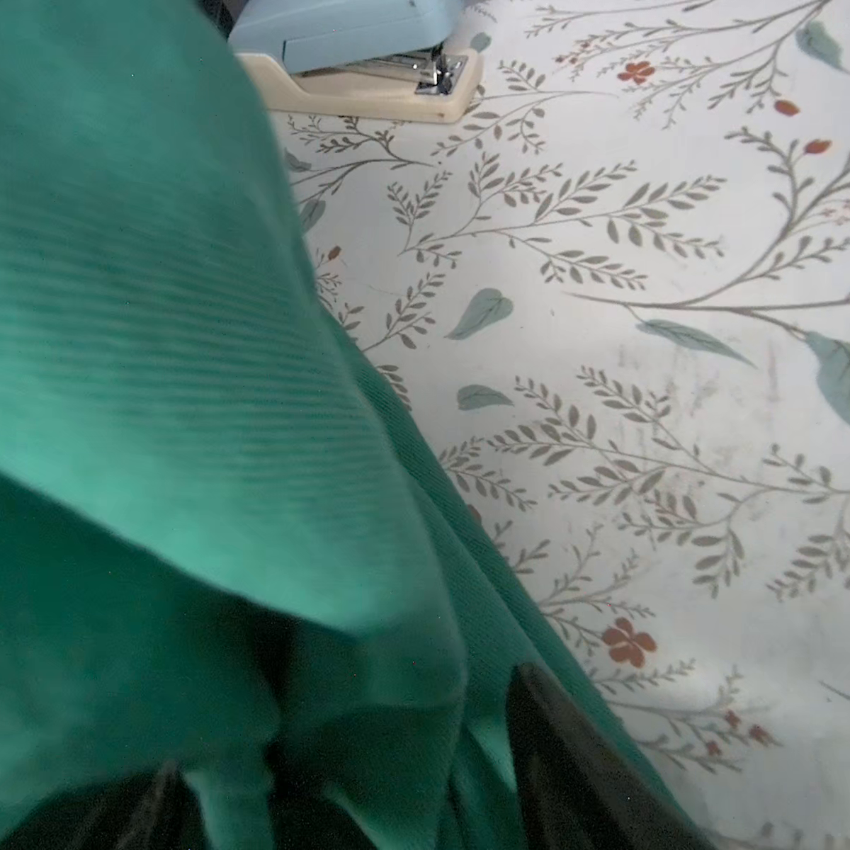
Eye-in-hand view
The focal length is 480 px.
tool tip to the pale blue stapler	11.2 inches
